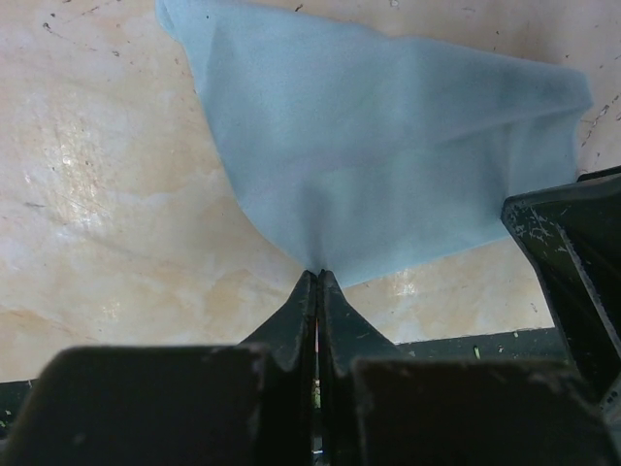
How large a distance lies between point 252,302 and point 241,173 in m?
0.05

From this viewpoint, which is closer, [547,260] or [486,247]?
[547,260]

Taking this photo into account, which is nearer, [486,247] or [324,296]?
[324,296]

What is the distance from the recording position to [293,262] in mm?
150

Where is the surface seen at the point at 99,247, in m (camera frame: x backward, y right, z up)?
(-0.139, -0.080, -0.005)

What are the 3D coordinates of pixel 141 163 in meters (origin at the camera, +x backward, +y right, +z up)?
(-0.133, -0.061, 0.025)

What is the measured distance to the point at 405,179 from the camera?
144mm

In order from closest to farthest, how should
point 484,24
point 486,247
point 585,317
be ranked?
point 585,317, point 484,24, point 486,247

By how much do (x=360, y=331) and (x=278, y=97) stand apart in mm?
85

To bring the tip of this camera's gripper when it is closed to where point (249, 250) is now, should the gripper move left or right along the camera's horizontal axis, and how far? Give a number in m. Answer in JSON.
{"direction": "left", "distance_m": 0.026}

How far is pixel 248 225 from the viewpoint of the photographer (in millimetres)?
144

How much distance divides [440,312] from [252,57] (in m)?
0.13

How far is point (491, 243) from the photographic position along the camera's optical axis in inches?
6.24

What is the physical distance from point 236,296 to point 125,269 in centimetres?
4.3

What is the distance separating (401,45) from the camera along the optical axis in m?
0.13

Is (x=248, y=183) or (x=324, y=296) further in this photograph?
(x=248, y=183)

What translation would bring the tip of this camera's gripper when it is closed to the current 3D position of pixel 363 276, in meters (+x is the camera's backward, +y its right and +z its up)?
(-0.005, 0.019, 0.002)

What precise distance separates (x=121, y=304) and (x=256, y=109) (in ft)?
0.30

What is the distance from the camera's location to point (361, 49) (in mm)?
130

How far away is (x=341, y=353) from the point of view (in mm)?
74

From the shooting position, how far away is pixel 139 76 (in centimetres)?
12.5

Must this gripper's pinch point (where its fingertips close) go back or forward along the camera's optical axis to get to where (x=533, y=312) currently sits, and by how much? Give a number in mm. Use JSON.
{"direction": "forward", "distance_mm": 22}

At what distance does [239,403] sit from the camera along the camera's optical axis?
0.103ft

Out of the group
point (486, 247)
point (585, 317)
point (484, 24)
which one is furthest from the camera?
point (486, 247)

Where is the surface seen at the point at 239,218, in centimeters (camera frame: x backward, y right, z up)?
(-14.3, -2.9, 0.5)

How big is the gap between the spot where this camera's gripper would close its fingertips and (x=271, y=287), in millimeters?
19
